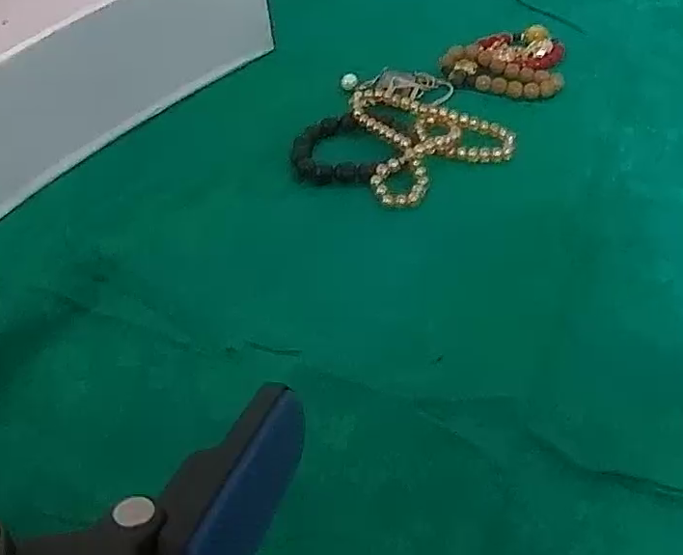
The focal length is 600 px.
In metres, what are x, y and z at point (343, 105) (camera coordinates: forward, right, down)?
(0.393, -0.001, -0.116)

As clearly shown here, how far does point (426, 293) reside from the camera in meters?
0.268

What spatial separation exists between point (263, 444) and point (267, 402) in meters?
0.011

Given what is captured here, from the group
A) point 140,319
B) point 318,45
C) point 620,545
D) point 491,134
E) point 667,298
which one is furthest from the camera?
point 318,45

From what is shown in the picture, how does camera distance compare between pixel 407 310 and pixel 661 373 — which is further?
pixel 407 310

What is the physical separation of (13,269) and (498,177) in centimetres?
29.8

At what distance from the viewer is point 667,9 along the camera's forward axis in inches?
18.08

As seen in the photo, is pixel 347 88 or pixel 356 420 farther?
pixel 347 88

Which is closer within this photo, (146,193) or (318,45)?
(146,193)

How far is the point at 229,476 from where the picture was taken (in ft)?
0.288

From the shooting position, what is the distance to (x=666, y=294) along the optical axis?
9.57 inches

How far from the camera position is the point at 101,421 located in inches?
9.63

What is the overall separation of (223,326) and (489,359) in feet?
0.398

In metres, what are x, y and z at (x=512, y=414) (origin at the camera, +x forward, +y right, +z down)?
(0.219, 0.064, 0.054)

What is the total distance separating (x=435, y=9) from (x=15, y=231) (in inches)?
15.67

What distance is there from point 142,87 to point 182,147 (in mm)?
75

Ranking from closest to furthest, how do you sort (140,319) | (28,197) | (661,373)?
1. (661,373)
2. (140,319)
3. (28,197)

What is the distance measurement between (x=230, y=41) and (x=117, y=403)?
310mm

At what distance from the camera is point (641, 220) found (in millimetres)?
279

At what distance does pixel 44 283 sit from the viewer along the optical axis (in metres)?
0.312

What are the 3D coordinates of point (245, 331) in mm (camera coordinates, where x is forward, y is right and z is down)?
(268, -45, 25)

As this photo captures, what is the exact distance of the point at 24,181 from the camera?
1.248 ft

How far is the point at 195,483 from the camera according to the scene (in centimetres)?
8.6
